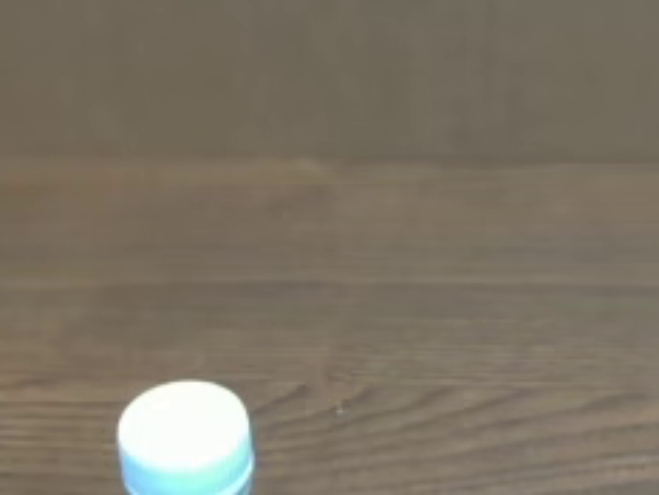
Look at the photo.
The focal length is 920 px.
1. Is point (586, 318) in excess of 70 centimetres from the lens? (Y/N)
N
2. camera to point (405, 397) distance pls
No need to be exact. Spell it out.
Thirty-nine centimetres
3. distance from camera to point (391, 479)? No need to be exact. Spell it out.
Thirty-five centimetres
